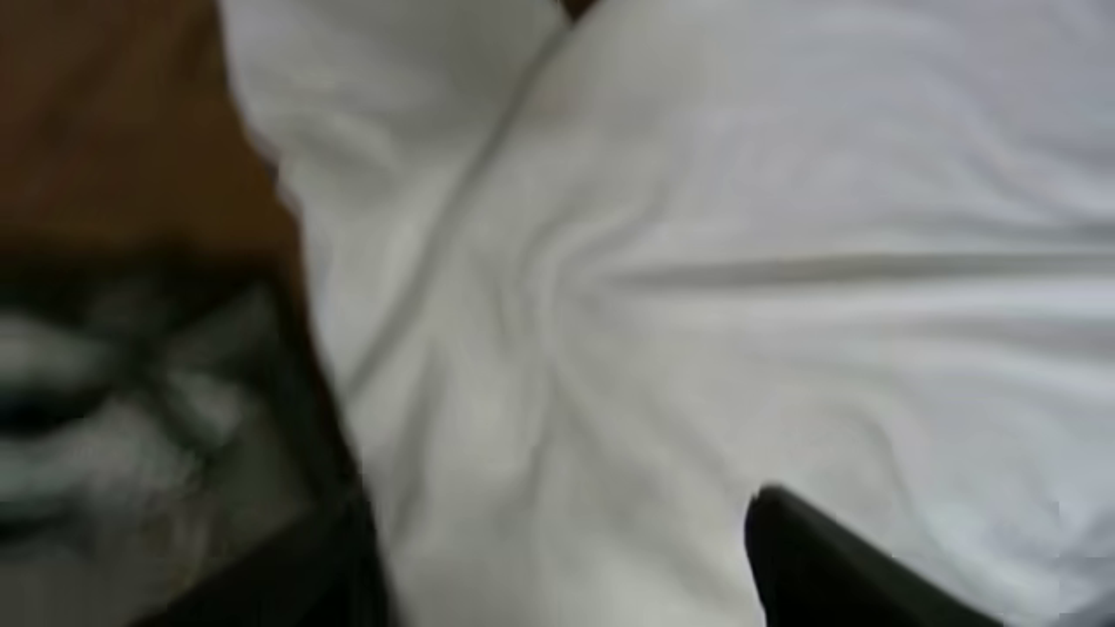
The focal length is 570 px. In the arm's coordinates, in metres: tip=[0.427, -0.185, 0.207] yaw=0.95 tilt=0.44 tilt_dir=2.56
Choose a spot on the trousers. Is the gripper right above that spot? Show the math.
Trousers: at (105, 384)
Going straight down, the gripper lands at: (565, 368)
Gap right in the image ≈ -0.196 m
Gap up in the image ≈ -0.001 m
Image right, in the arm's axes = (cos(yaw), sin(yaw)) = (cos(0.95), sin(0.95)) = (0.582, 0.813)
Image up, in the arm's axes = (-sin(yaw), cos(yaw)) = (-0.813, 0.582)
Move = gap right × image right + gap up × image up = -0.196 × (0.582, 0.813) + (-0.001) × (-0.813, 0.582) = (-0.113, -0.160) m
Goal = tip + move = (0.427, -0.185) + (-0.113, -0.160) = (0.314, -0.345) m
Distance to move = √((-0.113)² + (-0.160)²) = 0.196 m
Lined up (within 0.02 m)? 0.196 ≥ 0.02, so no
